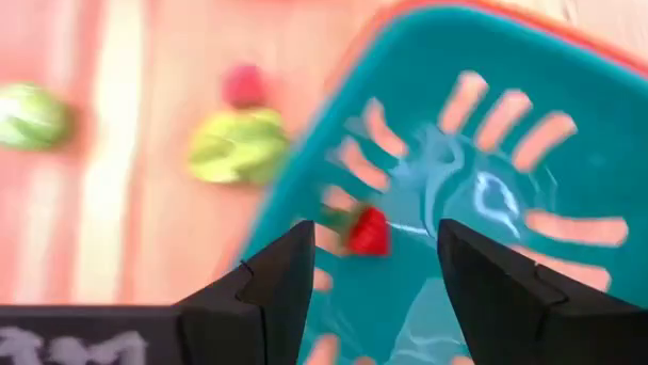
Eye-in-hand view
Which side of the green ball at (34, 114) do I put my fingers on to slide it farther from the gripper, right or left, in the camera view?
right
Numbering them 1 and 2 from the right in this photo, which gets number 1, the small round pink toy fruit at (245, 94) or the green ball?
the small round pink toy fruit
